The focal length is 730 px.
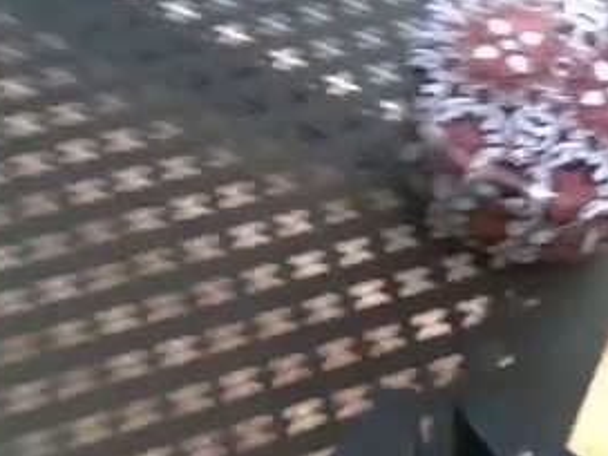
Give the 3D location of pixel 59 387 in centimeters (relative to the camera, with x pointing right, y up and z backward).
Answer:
(-5.3, -3.5, -16.1)

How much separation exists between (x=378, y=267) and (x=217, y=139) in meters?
0.051

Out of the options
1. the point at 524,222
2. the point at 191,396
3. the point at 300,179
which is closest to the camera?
the point at 524,222

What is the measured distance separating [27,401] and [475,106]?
11.3 cm

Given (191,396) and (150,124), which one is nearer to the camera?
(191,396)

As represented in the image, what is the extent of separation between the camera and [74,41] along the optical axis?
19.8 cm

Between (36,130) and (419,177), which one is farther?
(36,130)

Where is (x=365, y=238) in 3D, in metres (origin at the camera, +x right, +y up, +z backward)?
(0.015, -0.003, -0.173)

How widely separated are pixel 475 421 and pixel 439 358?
74mm

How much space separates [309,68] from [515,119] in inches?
2.73

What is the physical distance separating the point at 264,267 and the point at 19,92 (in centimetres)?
7.8

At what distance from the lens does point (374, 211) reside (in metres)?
0.176

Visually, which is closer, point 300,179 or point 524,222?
point 524,222

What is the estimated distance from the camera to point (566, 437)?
0.503 feet

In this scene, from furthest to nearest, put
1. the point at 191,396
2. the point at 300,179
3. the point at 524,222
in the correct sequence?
the point at 300,179 → the point at 191,396 → the point at 524,222

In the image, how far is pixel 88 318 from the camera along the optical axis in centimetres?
16.7

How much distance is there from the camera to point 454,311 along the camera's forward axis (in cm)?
16.5

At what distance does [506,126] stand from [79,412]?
0.352ft

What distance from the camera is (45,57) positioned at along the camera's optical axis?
19.6 centimetres

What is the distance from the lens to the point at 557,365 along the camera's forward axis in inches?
6.29

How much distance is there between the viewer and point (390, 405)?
0.314ft

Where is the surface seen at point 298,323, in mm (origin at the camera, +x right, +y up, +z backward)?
(-1, -22, -165)

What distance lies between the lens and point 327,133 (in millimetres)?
185
